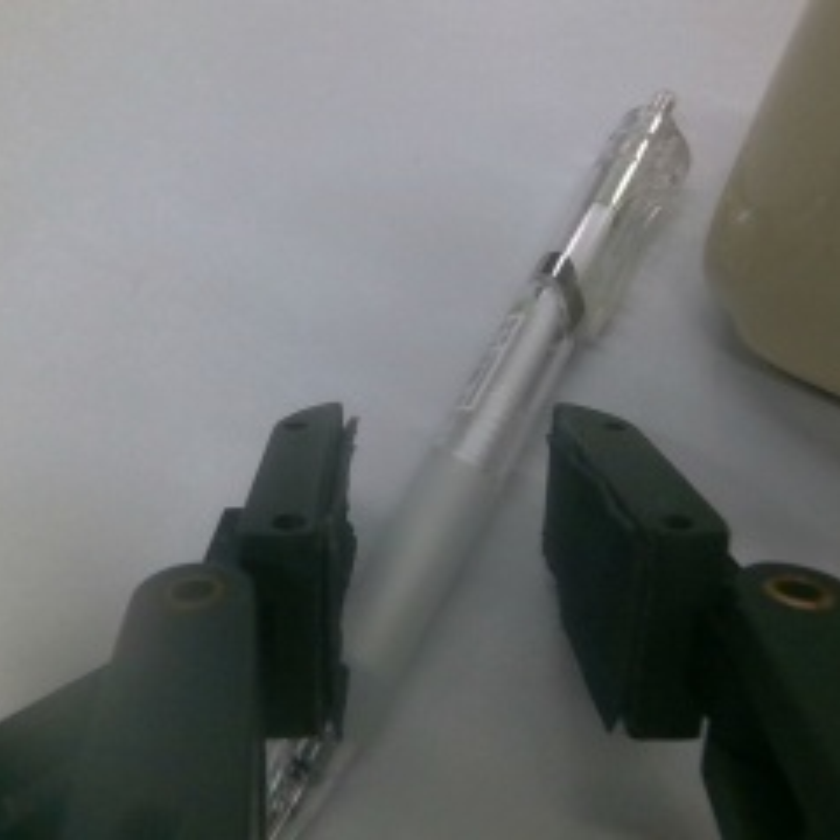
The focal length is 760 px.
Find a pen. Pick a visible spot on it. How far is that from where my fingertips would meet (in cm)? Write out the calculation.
Where the fingertips would meet: pixel (440, 463), depth ~ 11.2 cm
Pen: pixel (565, 306), depth ~ 12.1 cm
Ahead = object depth - fingertip depth = 12.1 - 11.2 = 0.9 cm
Right of the fingertips ~ 2.1 cm
Down from the fingertips ~ -2.5 cm
Total distance = sqrt(ahead**2 + right**2 + down**2) = sqrt(0.9**2 + 2.1**2 + (-2.5)**2) = 3.4 cm
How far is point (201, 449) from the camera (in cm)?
11.9
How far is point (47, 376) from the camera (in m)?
0.13
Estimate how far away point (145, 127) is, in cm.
16.0
